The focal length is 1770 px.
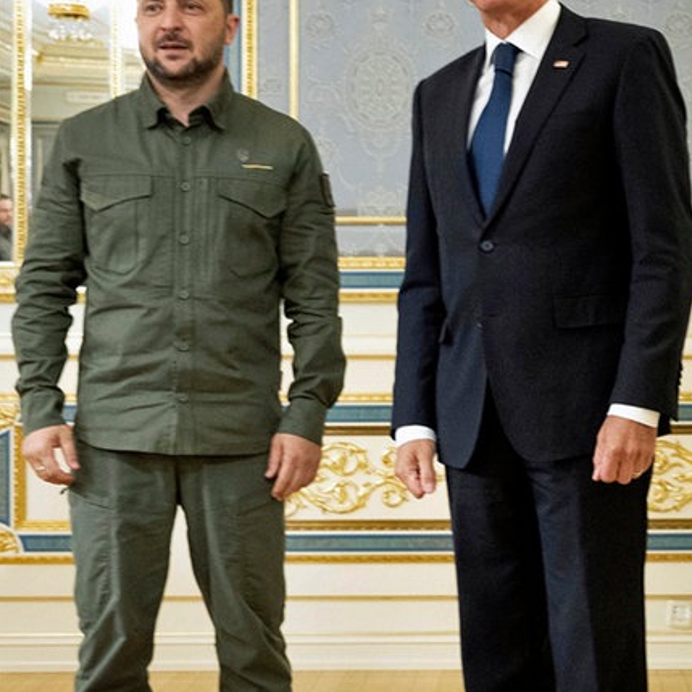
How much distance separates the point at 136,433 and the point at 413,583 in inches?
81.1

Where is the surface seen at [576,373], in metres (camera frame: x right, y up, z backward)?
(0.31, -0.04, -2.39)

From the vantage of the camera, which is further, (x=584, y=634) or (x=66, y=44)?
(x=66, y=44)

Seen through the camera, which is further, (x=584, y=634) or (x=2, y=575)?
(x=2, y=575)

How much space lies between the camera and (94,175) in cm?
274

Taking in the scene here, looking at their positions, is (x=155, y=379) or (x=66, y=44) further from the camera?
(x=66, y=44)

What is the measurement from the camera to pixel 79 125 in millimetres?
2786

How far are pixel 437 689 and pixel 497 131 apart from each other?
214 cm

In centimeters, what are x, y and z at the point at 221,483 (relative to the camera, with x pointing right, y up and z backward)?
(-19, -21, -269)

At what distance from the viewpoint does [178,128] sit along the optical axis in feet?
9.00

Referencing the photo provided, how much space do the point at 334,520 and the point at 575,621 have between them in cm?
225

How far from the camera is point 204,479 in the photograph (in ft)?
8.85

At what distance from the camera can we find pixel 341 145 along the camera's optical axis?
463 centimetres

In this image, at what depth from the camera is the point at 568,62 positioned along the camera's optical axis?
96.2 inches

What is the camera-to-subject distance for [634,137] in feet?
7.81

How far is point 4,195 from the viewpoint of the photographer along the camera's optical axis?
4680 millimetres

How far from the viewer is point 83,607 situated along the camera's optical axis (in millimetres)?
2700

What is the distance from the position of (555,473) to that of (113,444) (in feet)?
2.26

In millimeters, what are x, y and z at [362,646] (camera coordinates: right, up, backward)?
(42, -782, -4592)

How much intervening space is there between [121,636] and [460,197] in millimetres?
831

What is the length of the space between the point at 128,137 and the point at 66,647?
226 cm
